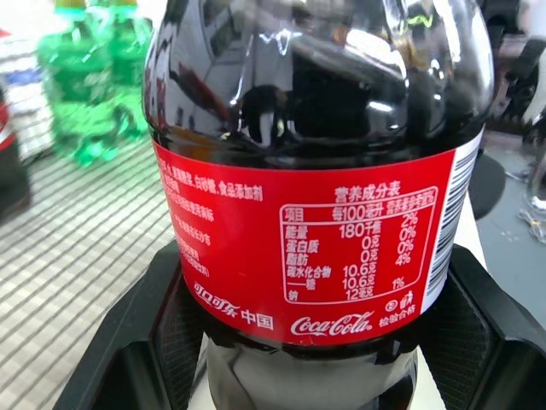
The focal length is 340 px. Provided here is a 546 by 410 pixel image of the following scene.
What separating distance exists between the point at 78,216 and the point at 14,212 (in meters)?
0.047

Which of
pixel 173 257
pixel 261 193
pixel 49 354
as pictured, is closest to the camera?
pixel 261 193

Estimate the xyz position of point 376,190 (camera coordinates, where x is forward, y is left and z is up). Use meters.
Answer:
(0.050, -0.016, 0.002)

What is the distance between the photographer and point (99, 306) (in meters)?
0.244

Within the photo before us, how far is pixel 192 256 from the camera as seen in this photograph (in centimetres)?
6.0

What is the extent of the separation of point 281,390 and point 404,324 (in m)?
0.027

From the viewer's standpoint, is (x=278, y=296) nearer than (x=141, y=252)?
Yes

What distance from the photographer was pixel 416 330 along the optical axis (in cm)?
6.6

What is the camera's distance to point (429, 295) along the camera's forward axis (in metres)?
0.062

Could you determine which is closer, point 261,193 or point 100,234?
point 261,193

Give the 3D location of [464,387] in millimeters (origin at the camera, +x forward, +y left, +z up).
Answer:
(63, -36, -34)

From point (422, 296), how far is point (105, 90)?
1.115 ft

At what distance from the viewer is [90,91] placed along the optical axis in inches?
12.11

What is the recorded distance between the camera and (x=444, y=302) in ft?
0.228

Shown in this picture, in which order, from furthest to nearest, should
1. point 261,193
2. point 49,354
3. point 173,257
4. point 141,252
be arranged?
1. point 141,252
2. point 49,354
3. point 173,257
4. point 261,193

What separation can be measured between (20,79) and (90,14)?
0.097 meters

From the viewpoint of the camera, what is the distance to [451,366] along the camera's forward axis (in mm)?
66

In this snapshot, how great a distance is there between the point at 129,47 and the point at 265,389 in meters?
0.336

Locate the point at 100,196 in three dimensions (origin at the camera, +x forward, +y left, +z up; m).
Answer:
(0.330, 0.168, 0.009)

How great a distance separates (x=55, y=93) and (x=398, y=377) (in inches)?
13.67

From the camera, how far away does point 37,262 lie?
0.859 ft

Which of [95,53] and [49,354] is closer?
[49,354]

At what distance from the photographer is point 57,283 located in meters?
0.252
